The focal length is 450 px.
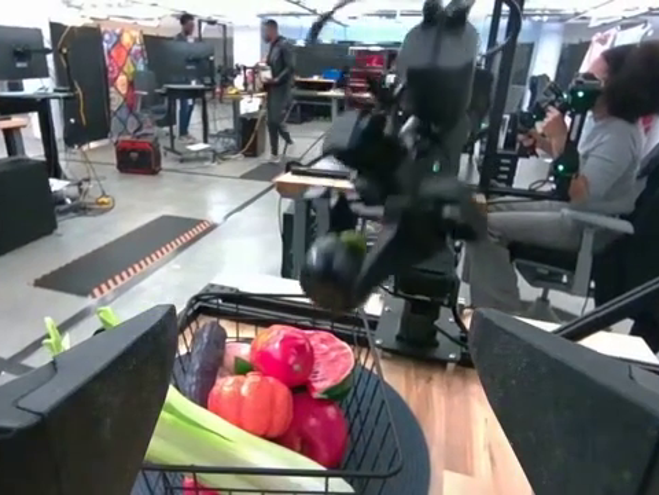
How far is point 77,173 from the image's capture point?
14.763 ft

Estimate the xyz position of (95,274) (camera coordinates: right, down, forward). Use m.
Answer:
(-1.501, 0.172, 2.725)

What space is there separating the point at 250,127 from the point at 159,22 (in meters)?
1.593

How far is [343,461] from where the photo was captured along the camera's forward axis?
0.484m

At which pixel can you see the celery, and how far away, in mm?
(223, 447), 351 mm

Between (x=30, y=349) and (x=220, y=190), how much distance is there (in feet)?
9.328

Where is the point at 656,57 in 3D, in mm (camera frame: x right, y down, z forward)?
(1102, -642, 1591)

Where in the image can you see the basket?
(379,414)

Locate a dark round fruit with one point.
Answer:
(334, 270)

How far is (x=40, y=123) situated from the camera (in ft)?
11.878

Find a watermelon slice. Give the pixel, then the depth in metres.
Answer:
(331, 360), 0.500 metres

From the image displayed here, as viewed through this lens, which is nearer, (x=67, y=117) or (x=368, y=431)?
(x=368, y=431)

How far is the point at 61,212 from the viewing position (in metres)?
3.727

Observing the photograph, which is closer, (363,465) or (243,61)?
(363,465)

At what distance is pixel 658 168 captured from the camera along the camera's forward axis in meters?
1.845

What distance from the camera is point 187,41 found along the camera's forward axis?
515.5 cm

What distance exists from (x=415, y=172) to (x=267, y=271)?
100.87 inches

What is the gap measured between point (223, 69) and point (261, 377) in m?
5.597

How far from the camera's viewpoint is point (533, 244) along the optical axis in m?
1.948

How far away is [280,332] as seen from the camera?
0.464 m

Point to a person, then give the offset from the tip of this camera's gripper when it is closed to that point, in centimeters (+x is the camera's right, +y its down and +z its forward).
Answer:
(613,138), offset (102.1, -41.5, 158.0)

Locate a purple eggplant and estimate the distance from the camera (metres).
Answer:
[201,360], 0.486 metres

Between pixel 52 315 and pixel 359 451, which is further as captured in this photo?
pixel 52 315
